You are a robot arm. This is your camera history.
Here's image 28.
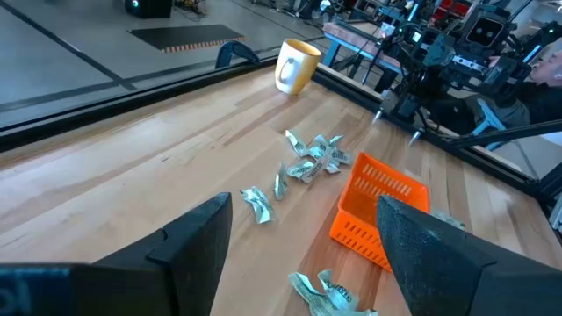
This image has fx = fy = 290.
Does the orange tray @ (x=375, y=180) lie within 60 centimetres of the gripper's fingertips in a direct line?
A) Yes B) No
A
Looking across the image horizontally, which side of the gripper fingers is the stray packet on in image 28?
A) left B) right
A
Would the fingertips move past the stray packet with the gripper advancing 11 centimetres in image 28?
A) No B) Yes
A
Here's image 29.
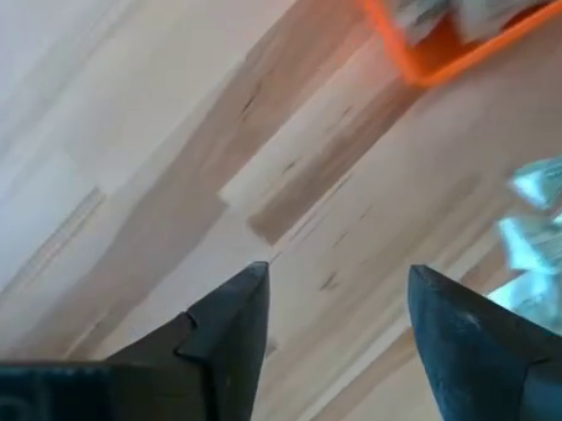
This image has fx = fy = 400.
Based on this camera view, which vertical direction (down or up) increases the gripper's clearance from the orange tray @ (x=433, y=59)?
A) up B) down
B
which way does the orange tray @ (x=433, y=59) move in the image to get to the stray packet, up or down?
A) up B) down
B
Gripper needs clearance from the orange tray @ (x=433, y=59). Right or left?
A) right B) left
B
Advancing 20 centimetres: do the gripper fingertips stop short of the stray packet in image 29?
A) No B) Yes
A
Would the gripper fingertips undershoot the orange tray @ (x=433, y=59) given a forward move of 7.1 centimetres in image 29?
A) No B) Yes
B
